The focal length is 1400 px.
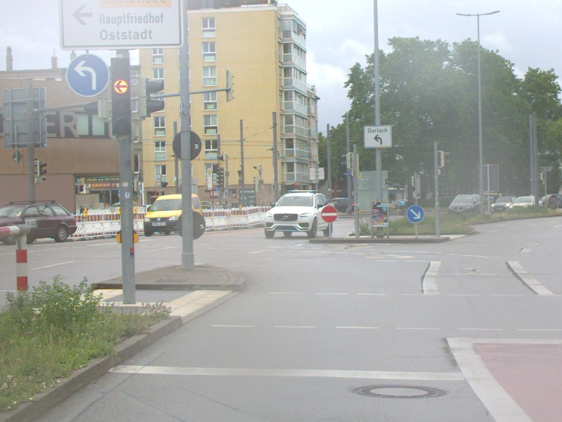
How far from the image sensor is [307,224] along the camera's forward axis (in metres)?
53.8

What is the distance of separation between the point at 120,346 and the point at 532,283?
554 inches

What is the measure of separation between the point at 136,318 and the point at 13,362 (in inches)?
185

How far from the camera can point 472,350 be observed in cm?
1411

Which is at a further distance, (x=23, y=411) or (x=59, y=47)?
(x=59, y=47)

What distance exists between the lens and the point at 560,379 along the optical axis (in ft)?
38.7

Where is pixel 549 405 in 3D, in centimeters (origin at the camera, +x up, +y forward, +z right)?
(-145, 1049, 202)

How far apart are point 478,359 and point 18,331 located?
4297 millimetres

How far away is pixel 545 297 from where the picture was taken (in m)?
21.6

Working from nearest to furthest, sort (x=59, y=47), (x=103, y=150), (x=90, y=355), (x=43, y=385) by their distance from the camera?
1. (x=43, y=385)
2. (x=90, y=355)
3. (x=59, y=47)
4. (x=103, y=150)

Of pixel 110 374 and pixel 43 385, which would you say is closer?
pixel 43 385

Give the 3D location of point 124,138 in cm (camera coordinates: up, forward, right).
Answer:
(373, 7240, -810)

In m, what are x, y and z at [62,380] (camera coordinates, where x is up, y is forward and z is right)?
(-1.23, 10.23, -1.60)

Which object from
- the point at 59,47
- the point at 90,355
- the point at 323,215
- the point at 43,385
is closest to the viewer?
the point at 43,385

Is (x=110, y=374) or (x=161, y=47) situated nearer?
(x=110, y=374)

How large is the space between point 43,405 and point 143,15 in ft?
35.8

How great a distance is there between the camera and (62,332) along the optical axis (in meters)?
12.7

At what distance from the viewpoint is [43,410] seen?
912 centimetres

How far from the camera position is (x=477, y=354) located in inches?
534

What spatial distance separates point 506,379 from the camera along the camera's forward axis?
11.9 m

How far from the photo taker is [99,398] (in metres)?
10.3

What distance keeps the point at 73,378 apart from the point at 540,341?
6111 millimetres

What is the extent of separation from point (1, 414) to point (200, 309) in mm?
10462
